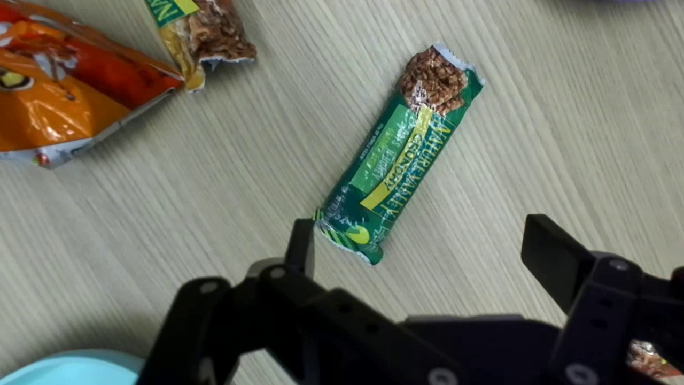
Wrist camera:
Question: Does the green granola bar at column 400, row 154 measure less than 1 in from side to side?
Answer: Nope.

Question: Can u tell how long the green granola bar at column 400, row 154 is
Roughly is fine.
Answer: Approximately 5 in.

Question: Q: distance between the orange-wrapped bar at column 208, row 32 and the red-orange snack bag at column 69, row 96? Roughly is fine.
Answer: Approximately 3 in.

